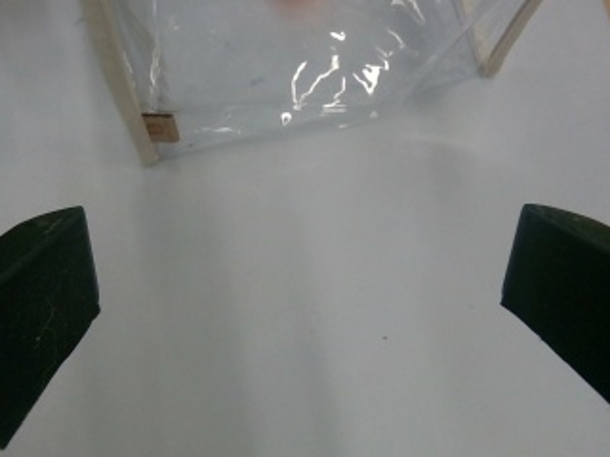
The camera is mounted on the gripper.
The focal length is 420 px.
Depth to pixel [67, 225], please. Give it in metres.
0.074 m.
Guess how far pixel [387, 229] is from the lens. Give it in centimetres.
27.8 cm.
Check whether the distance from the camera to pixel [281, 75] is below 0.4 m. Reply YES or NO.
YES.
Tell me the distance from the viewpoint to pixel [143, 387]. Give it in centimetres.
25.7 cm.
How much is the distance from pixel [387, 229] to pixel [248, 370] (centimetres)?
12.8 cm.
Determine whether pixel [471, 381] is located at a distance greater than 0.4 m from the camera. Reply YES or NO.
NO.
